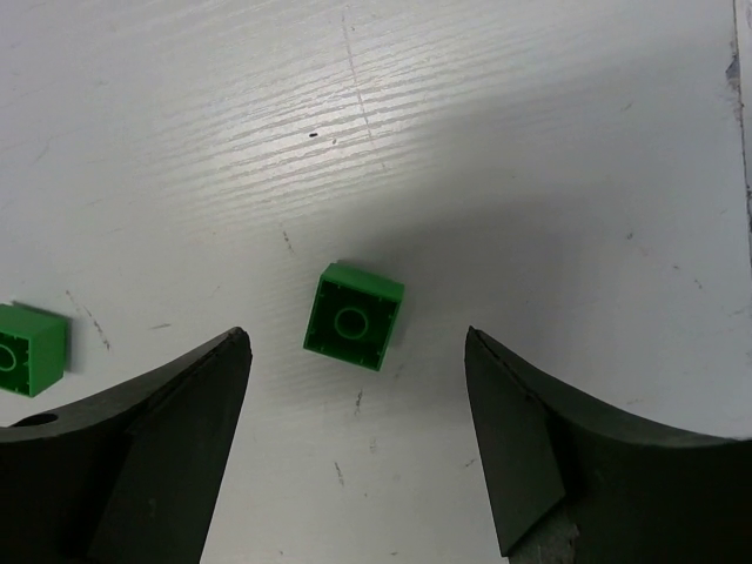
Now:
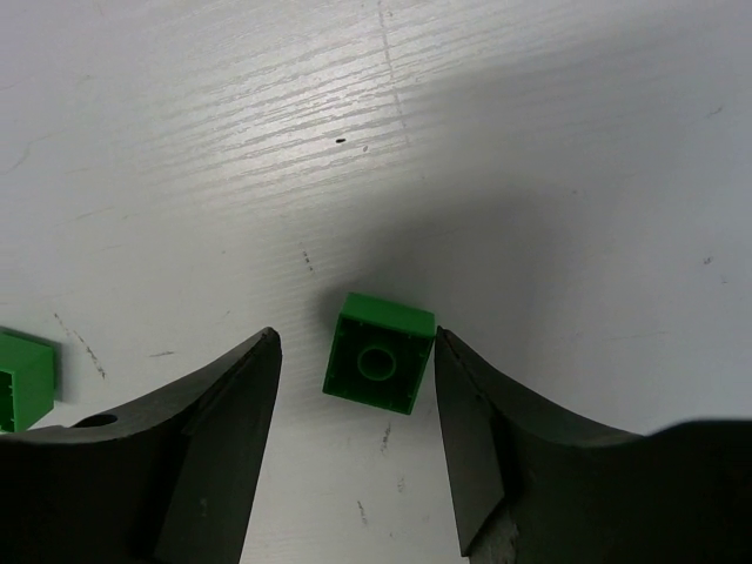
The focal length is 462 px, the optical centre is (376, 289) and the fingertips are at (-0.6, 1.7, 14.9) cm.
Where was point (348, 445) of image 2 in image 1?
[324, 410]
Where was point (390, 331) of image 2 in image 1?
[364, 295]
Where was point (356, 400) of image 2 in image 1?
[332, 355]
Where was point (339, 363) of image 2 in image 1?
[319, 321]
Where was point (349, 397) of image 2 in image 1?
[326, 353]
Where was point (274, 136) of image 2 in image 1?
[257, 132]
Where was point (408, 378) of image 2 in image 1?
[378, 338]
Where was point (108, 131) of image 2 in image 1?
[117, 128]
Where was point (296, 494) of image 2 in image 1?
[278, 456]
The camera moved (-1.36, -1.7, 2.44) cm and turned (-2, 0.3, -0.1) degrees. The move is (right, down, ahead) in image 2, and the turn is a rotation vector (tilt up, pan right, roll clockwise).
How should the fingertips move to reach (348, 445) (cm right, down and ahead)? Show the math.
Same point in image 1: (324, 410)
Lens distortion: small
With the camera's turn undone = (324, 410) rotated by (2, -0.3, 0.1) degrees = (322, 393)
Parallax in y = 393 - 445 = -52 px
Pixels from centre = 393 - 289 = 104 px
Depth = (focal length * move down - pixels from centre * move ahead) / parallax = (462 * (-1.7) - 104 * 2.44) / (-52) = (-785.4 - 253.76) / (-52) = -1039.16 / (-52) = 20.0 cm
Right of the camera = (x - centre x) * depth / focal length = (348 - 376) * 20.0 / 462 = -1.2 cm
Down from the camera = (y - centre y) * depth / focal length = (445 - 289) * 20.0 / 462 = 6.8 cm
Offset = (right, down, depth) - fingertips = (-1.2, 6.8, 20.0) - (-0.6, 1.7, 14.9) = (-0.6, 5.1, 5.1) cm
Would the fingertips close on that exact spot? no
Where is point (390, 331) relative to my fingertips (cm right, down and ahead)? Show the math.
Same point in image 1: (364, 295)
Lens distortion: small
With the camera's turn undone = (364, 295) rotated by (2, -0.3, 0.1) degrees = (362, 279)
Parallax in y = 279 - 331 = -52 px
Pixels from centre = 279 - 289 = -10 px
Depth = (focal length * move down - pixels from centre * move ahead) / parallax = (462 * (-1.7) - (-10) * 2.44) / (-52) = (-785.4 - (-24.4)) / (-52) = -761 / (-52) = 14.6 cm
Right of the camera = (x - centre x) * depth / focal length = (390 - 376) * 14.6 / 462 = 0.4 cm
Down from the camera = (y - centre y) * depth / focal length = (331 - 289) * 14.6 / 462 = 1.3 cm
Offset = (right, down, depth) - fingertips = (0.4, 1.3, 14.6) - (-0.6, 1.7, 14.9) = (1.0, -0.4, -0.3) cm
Would the fingertips close on that exact spot? yes
